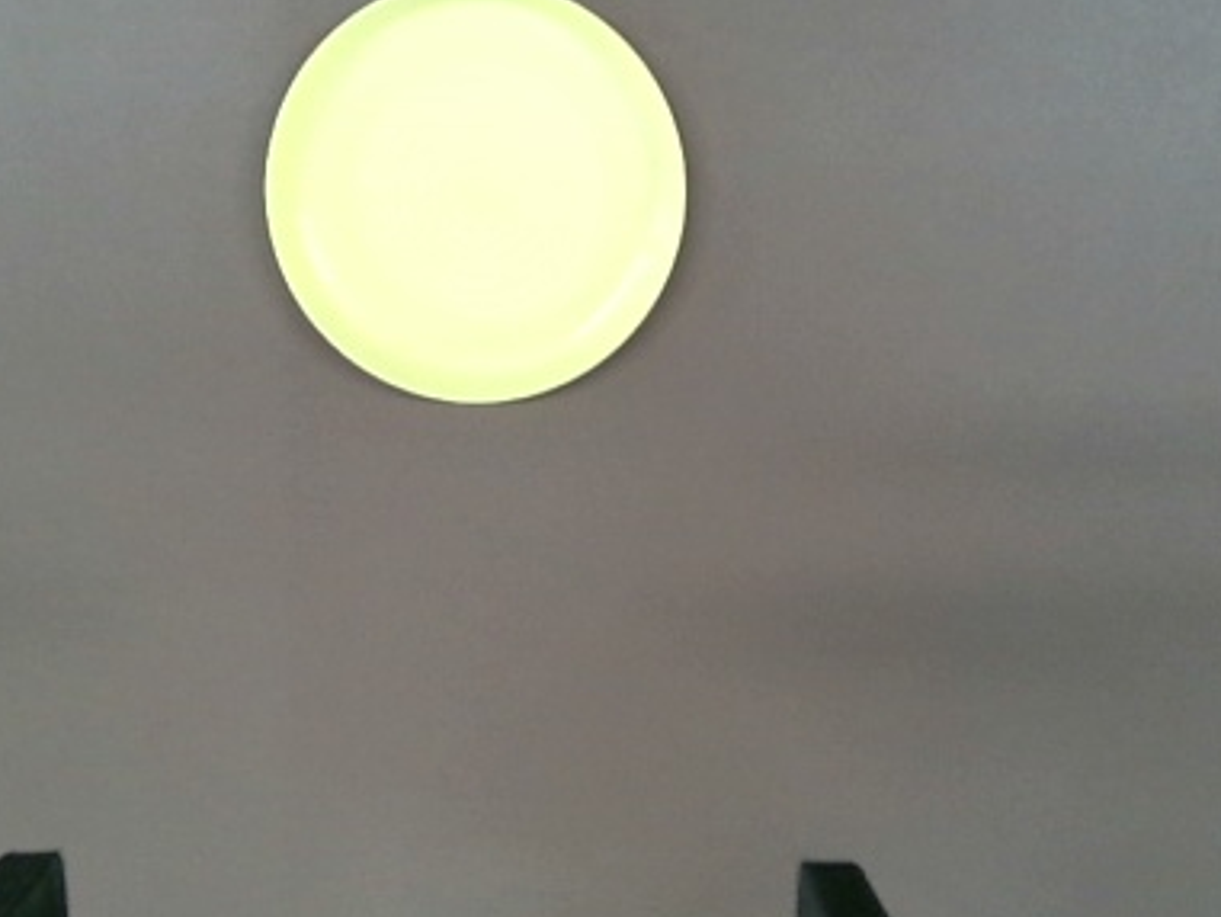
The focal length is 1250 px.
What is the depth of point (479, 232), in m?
0.565
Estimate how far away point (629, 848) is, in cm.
63.7
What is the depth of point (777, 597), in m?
0.606
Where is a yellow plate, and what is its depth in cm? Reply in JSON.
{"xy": [479, 184], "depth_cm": 56.0}
